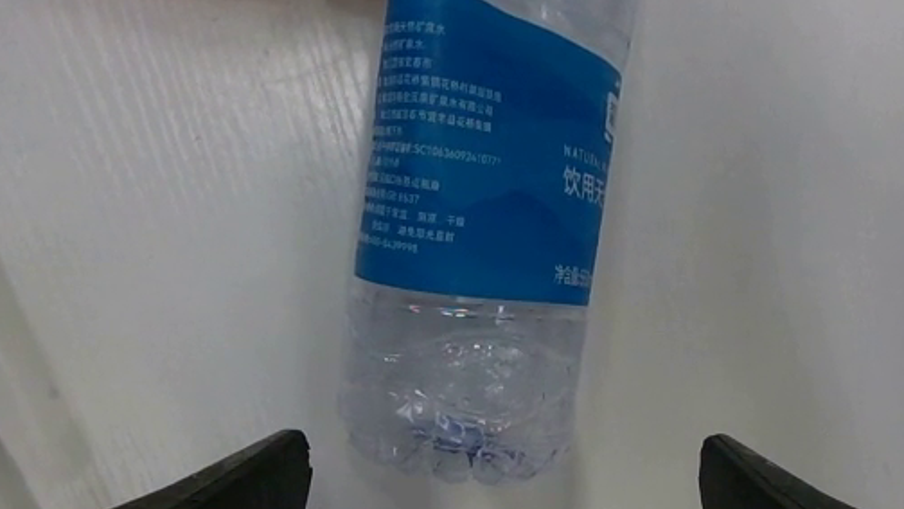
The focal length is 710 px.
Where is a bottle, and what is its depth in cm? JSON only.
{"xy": [505, 22], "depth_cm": 15.2}
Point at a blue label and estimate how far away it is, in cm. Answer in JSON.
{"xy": [495, 121], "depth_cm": 15.3}
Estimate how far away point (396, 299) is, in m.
0.157
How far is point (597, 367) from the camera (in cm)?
23.3
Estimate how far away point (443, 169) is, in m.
0.150
